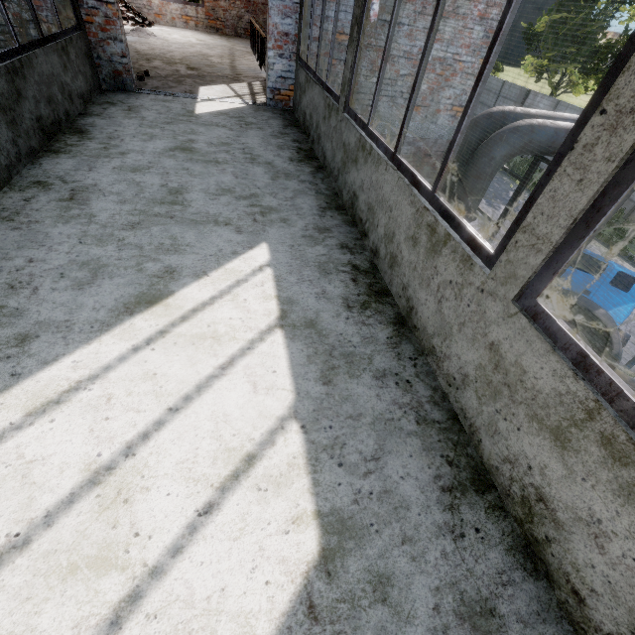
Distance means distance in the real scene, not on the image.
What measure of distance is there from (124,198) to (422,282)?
9.95ft

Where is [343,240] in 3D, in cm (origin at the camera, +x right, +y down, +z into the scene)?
(27, -79, 326)

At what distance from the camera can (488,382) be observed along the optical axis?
174 cm

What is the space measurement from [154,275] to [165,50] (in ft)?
33.4

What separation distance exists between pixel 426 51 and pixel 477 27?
6033 millimetres

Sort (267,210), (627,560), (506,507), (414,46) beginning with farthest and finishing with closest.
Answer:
(414,46)
(267,210)
(506,507)
(627,560)

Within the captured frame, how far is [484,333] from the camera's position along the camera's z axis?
175 cm

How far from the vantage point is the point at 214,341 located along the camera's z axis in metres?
2.14

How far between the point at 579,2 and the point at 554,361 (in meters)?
31.3

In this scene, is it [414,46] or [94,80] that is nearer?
[94,80]

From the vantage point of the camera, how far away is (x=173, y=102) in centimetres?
571

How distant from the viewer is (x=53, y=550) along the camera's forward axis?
1294 mm

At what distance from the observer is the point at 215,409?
181cm

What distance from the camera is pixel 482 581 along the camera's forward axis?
4.66ft

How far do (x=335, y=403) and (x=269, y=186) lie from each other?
118 inches

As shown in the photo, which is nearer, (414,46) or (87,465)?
(87,465)

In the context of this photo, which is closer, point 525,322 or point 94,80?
point 525,322

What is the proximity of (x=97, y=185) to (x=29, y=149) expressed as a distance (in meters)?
0.97

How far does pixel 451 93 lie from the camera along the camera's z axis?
22.7 ft

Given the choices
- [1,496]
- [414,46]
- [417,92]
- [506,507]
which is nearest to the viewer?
[1,496]

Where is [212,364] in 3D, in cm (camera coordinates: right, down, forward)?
(-66, 30, 201)

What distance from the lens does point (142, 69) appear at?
703cm

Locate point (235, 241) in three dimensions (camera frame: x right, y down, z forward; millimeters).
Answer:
(-769, -713, 2982)
